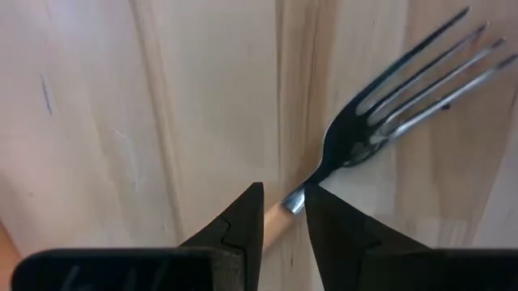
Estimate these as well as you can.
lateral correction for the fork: right
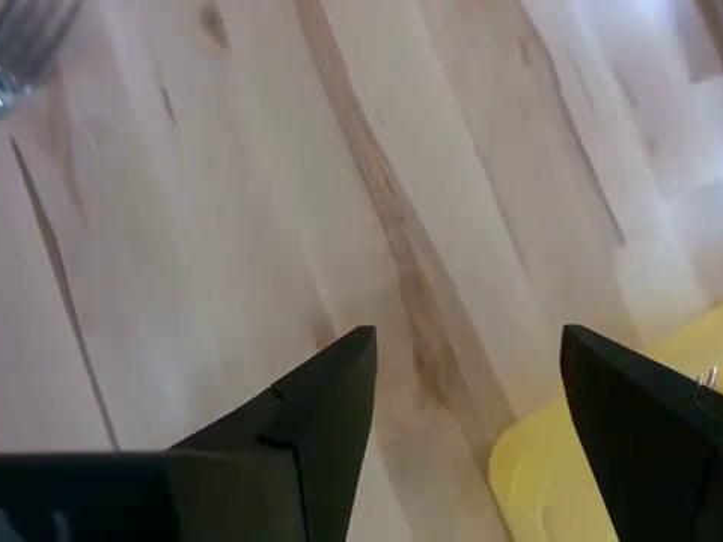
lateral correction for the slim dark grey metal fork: left
